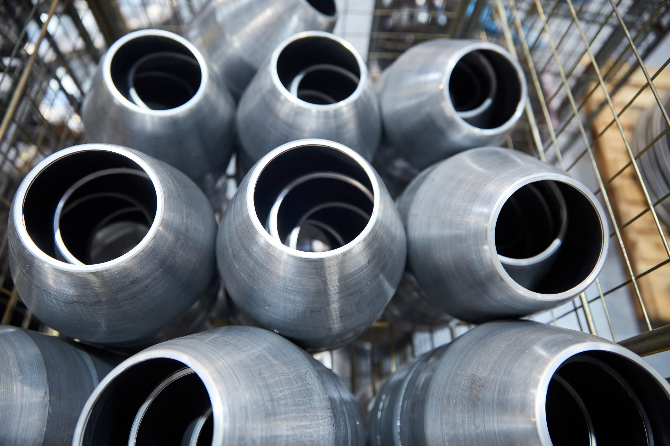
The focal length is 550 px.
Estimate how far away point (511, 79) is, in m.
0.37
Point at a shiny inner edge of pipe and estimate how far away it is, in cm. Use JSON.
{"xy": [90, 206], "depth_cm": 34.2}
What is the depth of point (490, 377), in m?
0.24
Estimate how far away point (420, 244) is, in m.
0.30
